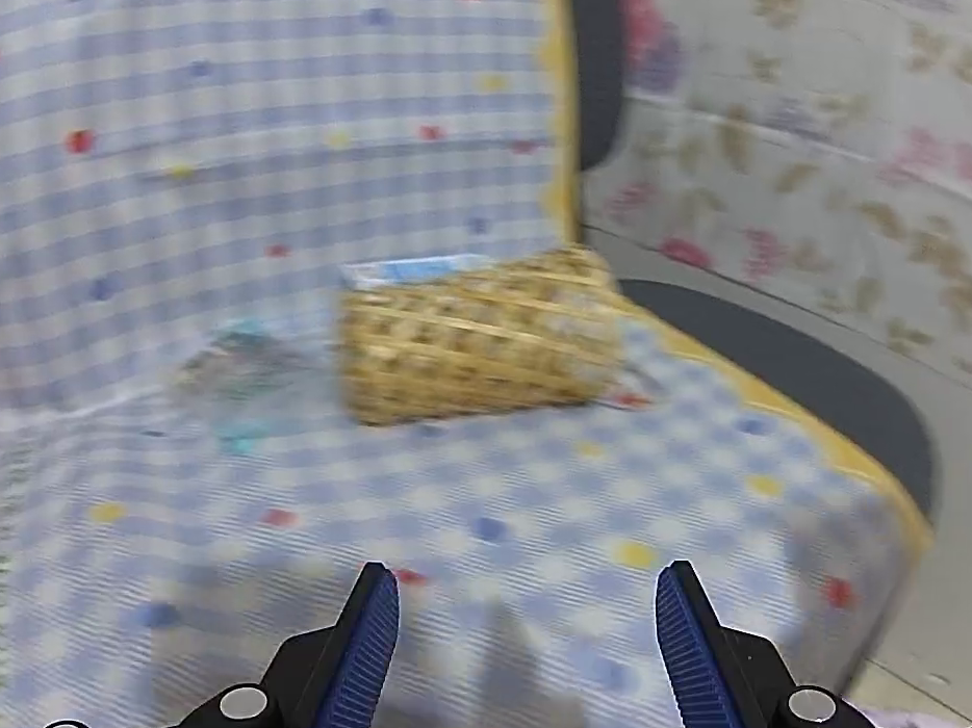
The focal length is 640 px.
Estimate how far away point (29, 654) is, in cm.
18.3
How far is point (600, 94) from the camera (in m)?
0.504
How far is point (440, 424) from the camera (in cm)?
34.0
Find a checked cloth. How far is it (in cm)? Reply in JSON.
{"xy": [184, 150], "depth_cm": 34.2}
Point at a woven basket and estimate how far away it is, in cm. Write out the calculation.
Position in the image: (475, 346)
Endpoints: (336, 348), (619, 321)
Size in the image = √((619 − 336)² + (348 − 321)²) = 284 px
Physical size ≈ 14.1 cm
Distance from the camera = focal length × physical size / size in the image = 640 × 14.1 / 284 = 31.8 cm
